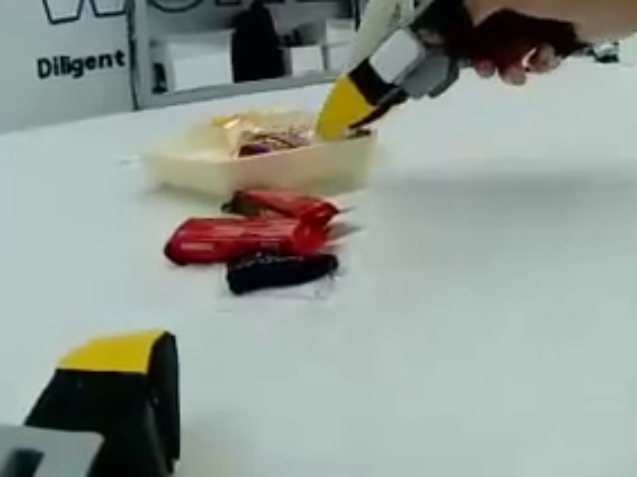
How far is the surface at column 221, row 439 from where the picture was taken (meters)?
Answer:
Roughly 0.131 meters.
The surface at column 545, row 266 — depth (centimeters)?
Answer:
Its depth is about 19.7 centimeters.
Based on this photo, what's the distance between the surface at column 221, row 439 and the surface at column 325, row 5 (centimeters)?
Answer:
303.3 centimeters
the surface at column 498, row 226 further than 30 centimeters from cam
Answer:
no
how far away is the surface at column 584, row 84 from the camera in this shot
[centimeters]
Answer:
77.6 centimeters, roughly.
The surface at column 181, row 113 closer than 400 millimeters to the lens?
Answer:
no
